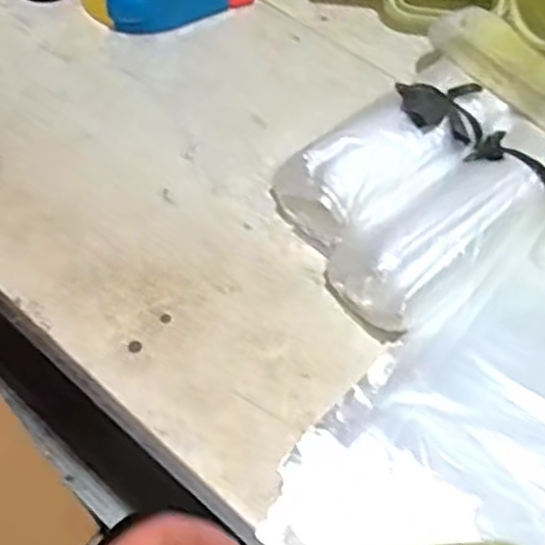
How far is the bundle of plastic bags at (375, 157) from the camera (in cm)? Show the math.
Edges: (285, 222), (476, 85)
Actual size: about 19.3 cm
Size in pixels = sqrt((476 - 285)^2 + (222 - 85)^2) = 235 px
Focal length: about 790 px
Distance = focal length * actual size / size in pixels = 790 * 19.3 / 235 = 64.9 cm
